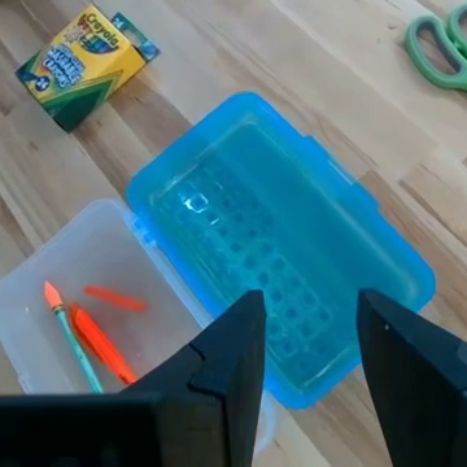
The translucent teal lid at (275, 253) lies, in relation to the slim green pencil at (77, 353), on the right side of it in the image.
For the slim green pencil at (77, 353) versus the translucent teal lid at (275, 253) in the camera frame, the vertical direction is down.
